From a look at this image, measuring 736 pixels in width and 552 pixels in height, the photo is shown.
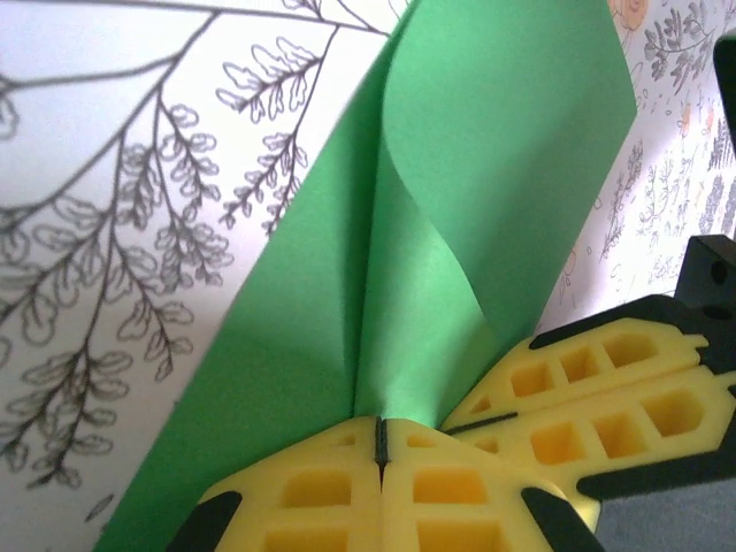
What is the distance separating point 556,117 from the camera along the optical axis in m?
0.12

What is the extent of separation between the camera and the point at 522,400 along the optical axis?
4.29 inches

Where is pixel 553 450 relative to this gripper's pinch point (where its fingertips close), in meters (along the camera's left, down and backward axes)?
(-0.039, 0.005, -0.007)

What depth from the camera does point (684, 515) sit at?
0.264ft

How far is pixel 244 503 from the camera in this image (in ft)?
0.20

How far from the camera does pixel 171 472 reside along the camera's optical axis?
0.07 metres

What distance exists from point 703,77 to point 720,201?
0.487 ft

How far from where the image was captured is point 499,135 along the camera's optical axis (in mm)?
108

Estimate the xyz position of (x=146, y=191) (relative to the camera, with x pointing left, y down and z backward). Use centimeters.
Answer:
(2.8, -1.1, -5.6)

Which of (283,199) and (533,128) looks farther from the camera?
(533,128)

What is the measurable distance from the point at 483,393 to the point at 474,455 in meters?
0.05

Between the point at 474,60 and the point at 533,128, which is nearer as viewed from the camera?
the point at 474,60

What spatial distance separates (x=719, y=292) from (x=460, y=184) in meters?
0.08

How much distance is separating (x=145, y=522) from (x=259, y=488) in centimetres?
1.7

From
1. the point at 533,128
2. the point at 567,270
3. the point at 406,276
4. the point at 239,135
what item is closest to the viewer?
the point at 239,135

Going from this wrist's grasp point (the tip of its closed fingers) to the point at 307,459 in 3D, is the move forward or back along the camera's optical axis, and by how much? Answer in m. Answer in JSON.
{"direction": "back", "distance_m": 0.021}

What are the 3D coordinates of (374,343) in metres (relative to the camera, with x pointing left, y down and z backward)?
(0.000, 0.013, -0.088)

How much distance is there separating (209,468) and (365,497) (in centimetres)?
2.6

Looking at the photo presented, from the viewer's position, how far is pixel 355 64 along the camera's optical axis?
0.246 ft

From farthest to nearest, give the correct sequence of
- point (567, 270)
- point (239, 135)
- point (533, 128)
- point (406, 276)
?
point (567, 270)
point (533, 128)
point (406, 276)
point (239, 135)

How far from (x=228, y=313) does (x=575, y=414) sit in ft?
0.26

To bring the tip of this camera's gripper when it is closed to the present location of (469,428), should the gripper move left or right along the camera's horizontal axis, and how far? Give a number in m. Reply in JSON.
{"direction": "right", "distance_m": 0.022}

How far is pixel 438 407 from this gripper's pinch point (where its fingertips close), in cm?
2.1

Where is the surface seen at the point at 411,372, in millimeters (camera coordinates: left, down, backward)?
(-8, 20, -96)

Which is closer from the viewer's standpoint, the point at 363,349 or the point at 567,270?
the point at 363,349

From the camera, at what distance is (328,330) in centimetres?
8.2

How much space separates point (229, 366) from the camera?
0.226ft
